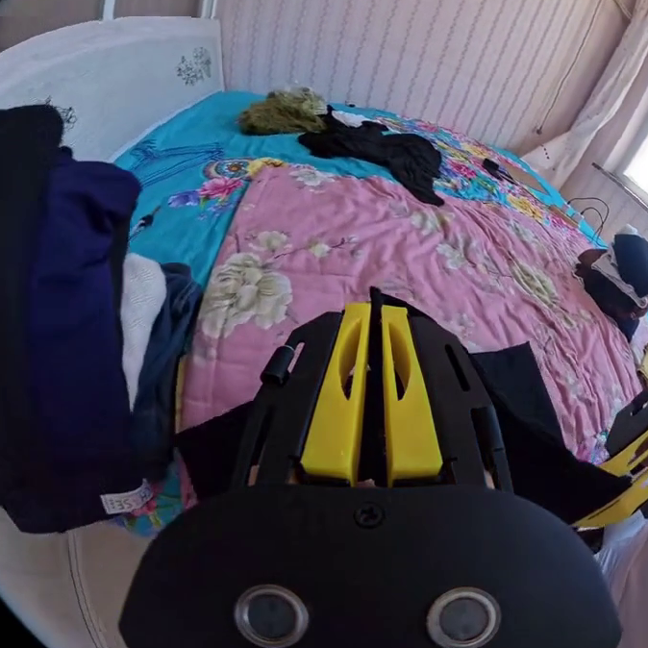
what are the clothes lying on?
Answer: They're on a bed with floral bedding.
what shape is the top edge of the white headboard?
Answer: It's curved, like a shallow arch.
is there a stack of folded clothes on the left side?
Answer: Yes, on the left.
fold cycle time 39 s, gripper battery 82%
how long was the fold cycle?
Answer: The fold cycle took 39 s.
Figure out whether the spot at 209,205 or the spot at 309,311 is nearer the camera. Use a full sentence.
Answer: Of the spot at 309,311 and the spot at 209,205, nearest the camera position is the spot at 309,311.
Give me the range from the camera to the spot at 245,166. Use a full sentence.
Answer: The z-distance from the camera to the spot at 245,166 is 819mm.
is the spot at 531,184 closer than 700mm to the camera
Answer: no
